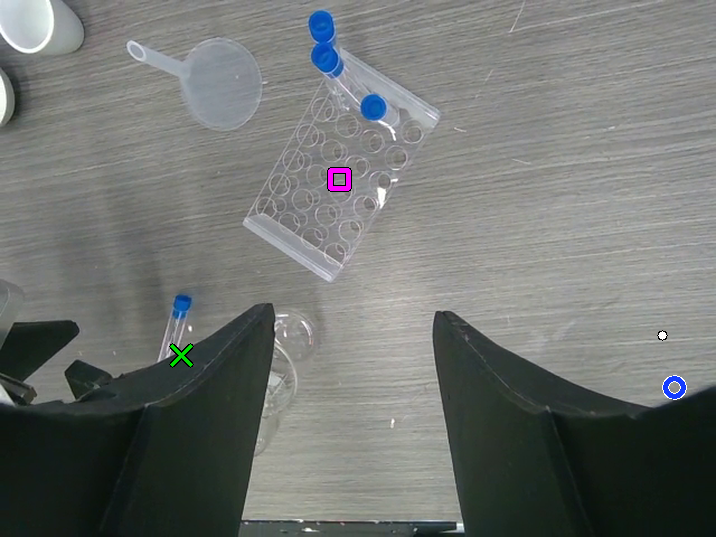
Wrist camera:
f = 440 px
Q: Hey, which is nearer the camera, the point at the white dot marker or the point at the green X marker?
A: The point at the green X marker
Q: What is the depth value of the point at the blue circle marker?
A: 31.8 centimeters
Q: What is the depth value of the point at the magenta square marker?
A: 32.1 centimeters
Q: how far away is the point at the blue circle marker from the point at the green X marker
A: 35.4 centimeters
